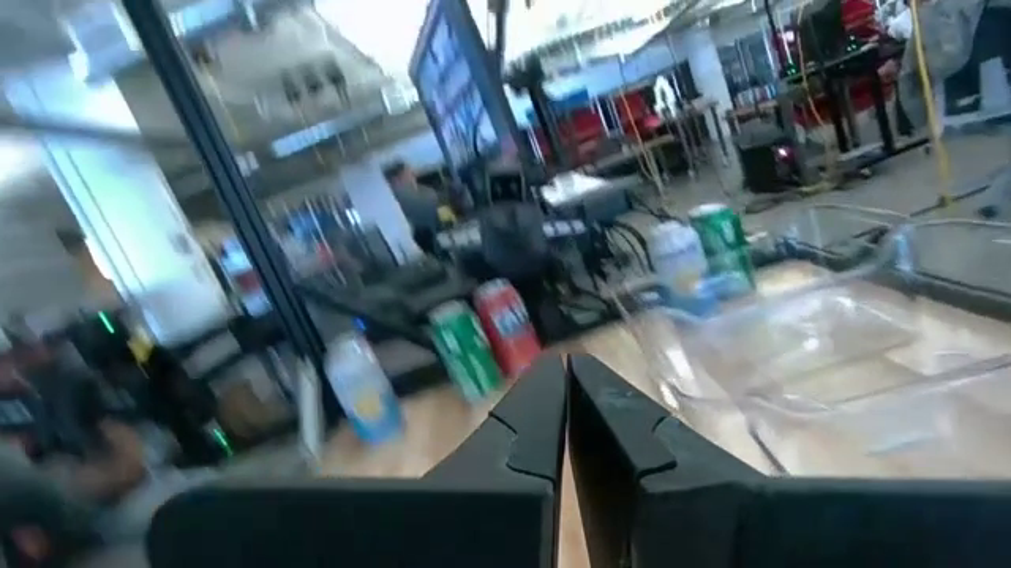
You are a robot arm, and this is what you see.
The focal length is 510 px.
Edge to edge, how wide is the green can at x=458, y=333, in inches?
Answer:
2.5 in
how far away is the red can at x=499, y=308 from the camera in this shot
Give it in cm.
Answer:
68.4 cm
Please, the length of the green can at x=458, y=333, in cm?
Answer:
13.2 cm
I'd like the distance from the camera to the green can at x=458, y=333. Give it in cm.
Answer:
65.1 cm
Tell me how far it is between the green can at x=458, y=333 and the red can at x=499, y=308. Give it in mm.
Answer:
68 mm
